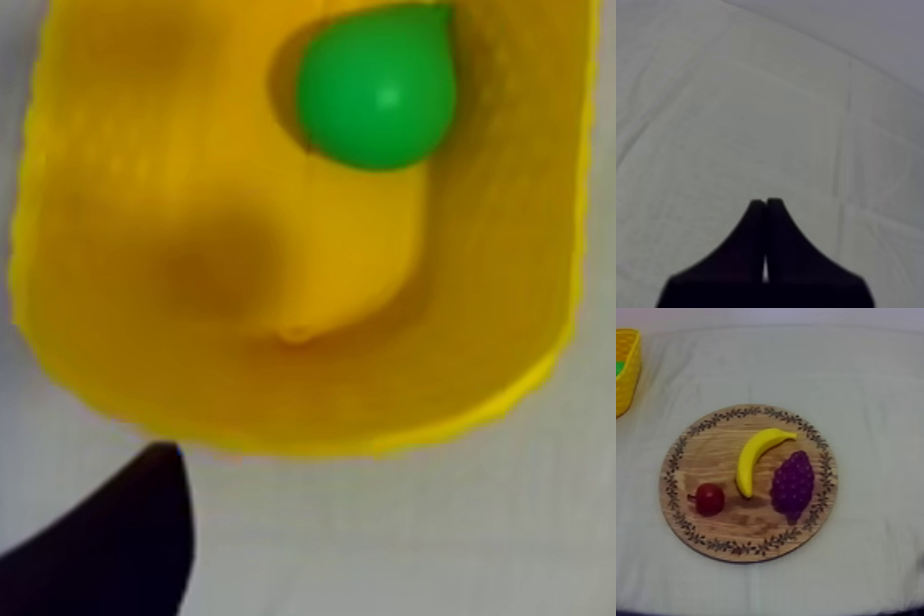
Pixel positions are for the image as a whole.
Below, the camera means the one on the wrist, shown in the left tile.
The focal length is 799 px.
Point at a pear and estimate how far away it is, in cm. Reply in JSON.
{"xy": [375, 83], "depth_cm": 29.1}
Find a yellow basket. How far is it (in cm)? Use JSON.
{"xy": [107, 238], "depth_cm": 28.9}
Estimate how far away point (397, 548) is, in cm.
37.7
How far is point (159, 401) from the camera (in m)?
0.241
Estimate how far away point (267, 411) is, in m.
0.265
